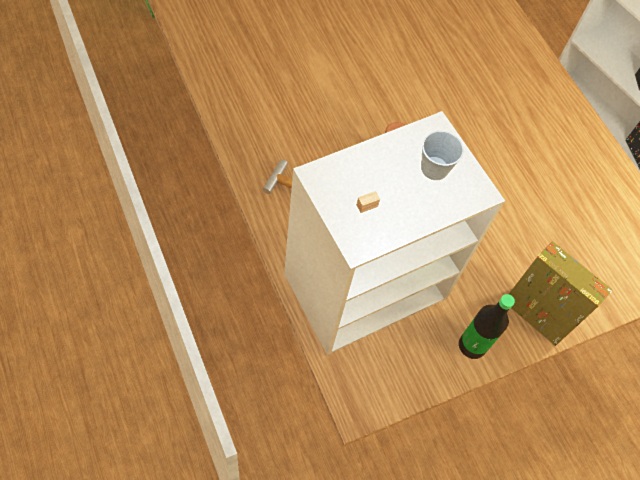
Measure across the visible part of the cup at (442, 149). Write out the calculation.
Physical size ≈ 9.6 cm
Edges: (442, 131), (442, 178)
Size in the image = 178 - 131 = 47 px
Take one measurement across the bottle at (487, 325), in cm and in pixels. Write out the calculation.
Physical size ≈ 7.2 cm
Edges: (476, 316), (500, 335)
Size in the image = √((500 - 476)² + (335 - 316)²) = 31 px
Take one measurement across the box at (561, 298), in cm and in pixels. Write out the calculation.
Physical size ≈ 17.6 cm
Edges: (527, 269), (584, 318)
Size in the image = √((584 - 527)² + (318 - 269)²) = 75 px
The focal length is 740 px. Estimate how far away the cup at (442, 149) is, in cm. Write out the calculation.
Distance = focal length · physical size / size in the image = 740 · 9.6 / 47 = 151.1 cm
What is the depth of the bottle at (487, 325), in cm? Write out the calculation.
Distance = focal length · physical size / size in the image = 740 · 7.2 / 31 = 171.9 cm
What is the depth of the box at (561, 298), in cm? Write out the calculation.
Distance = focal length · physical size / size in the image = 740 · 17.6 / 75 = 173.7 cm
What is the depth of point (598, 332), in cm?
197.3
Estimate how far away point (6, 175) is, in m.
2.859
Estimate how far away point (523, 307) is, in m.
1.937
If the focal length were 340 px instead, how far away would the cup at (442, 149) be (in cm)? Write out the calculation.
Distance = focal length · physical size / size in the image = 340 · 9.6 / 47 = 69.4 cm
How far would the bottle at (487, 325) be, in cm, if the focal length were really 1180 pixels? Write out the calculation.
Distance = focal length · physical size / size in the image = 1180 · 7.2 / 31 = 274.1 cm
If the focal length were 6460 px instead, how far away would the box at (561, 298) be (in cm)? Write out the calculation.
Distance = focal length · physical size / size in the image = 6460 · 17.6 / 75 = 1515.9 cm
